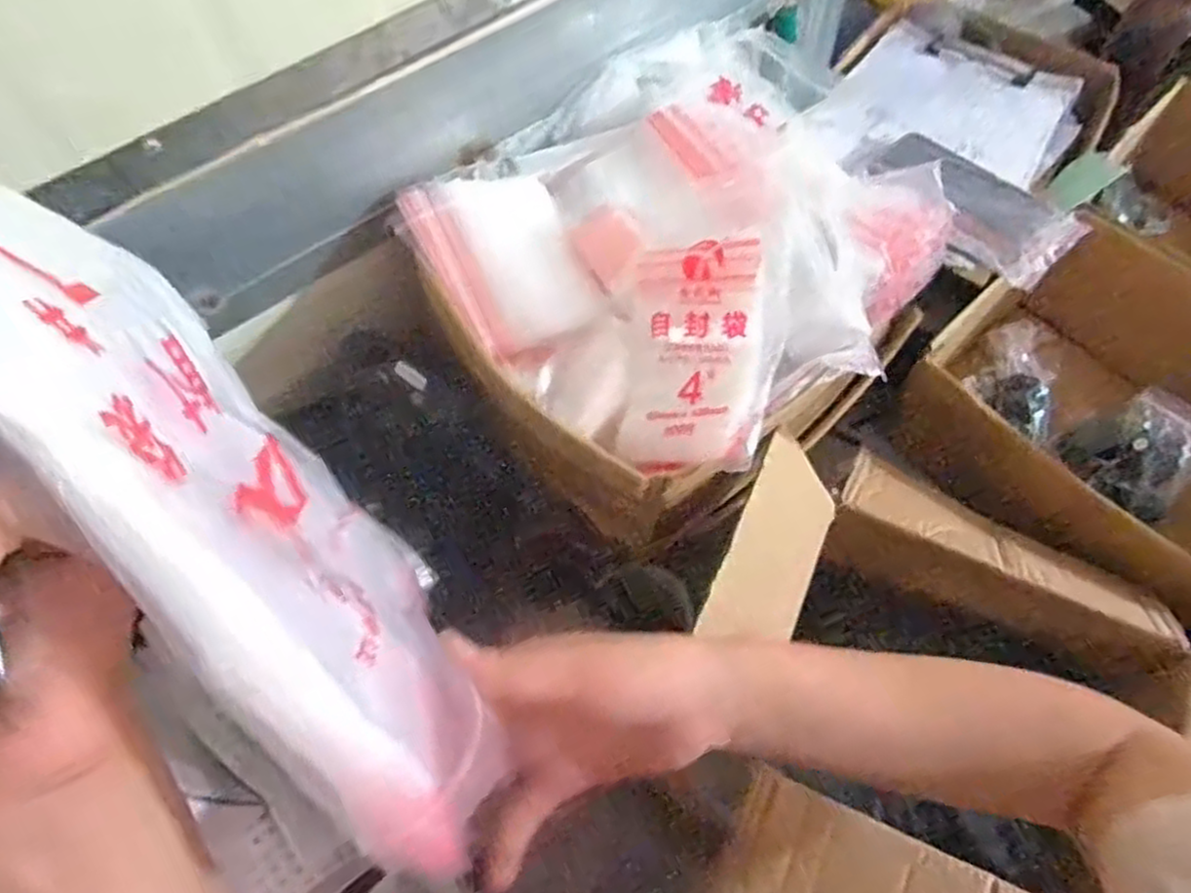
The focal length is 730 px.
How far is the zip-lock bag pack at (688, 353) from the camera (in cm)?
46.8
